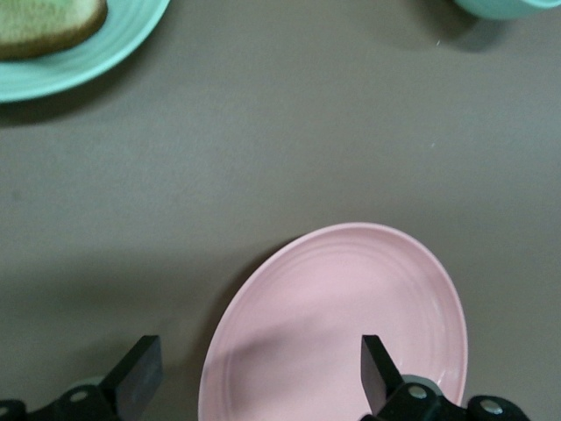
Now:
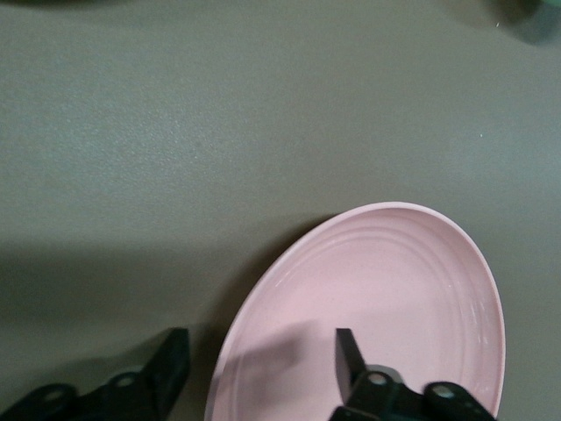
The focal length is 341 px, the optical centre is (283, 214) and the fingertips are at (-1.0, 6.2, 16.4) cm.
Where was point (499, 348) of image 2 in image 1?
[460, 334]
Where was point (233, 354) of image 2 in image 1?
[222, 353]
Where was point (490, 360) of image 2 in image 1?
[455, 346]
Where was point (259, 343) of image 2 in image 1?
[245, 342]
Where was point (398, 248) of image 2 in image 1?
[359, 257]
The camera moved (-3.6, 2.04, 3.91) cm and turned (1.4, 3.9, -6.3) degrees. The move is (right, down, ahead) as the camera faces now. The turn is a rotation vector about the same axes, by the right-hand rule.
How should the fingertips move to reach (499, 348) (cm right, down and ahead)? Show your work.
Same point in image 1: (460, 334)
Lens distortion: small
With the camera's turn undone = (460, 334) rotated by (-1.4, -3.9, 6.3) degrees = (419, 357)
Disparity in x = 419 - 499 = -80 px
Pixels from centre = 419 - 283 = 136 px
Depth = (focal length * move right - pixels from centre * move ahead) / disparity = (341 * (-3.6) - 136 * 3.91) / (-80) = (-1227.6 - 531.76) / (-80) = -1759.36 / (-80) = 22.0 cm
Right of the camera ≈ 14.1 cm
Down from the camera ≈ 8.8 cm
Offset = (right, down, depth) - fingertips = (14.1, 8.8, 22.0) - (-1.0, 6.2, 16.4) = (15.1, 2.6, 5.6) cm
Between the fingers? no
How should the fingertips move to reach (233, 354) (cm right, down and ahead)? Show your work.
Same point in image 1: (222, 353)
Lens distortion: small
With the camera's turn undone = (222, 353) rotated by (-1.4, -3.9, 6.3) degrees = (181, 356)
Disparity in x = 181 - 233 = -52 px
Pixels from centre = 181 - 283 = -102 px
Depth = (focal length * move right - pixels from centre * move ahead) / disparity = (341 * (-3.6) - (-102) * 3.91) / (-52) = (-1227.6 - (-398.82)) / (-52) = -828.78 / (-52) = 15.9 cm
Right of the camera = (x - centre x) * depth / focal length = (233 - 283) * 15.9 / 341 = -2.3 cm
Down from the camera = (y - centre y) * depth / focal length = (354 - 214) * 15.9 / 341 = 6.5 cm
Offset = (right, down, depth) - fingertips = (-2.3, 6.5, 15.9) - (-1.0, 6.2, 16.4) = (-1.3, 0.3, -0.5) cm
Between the fingers? yes
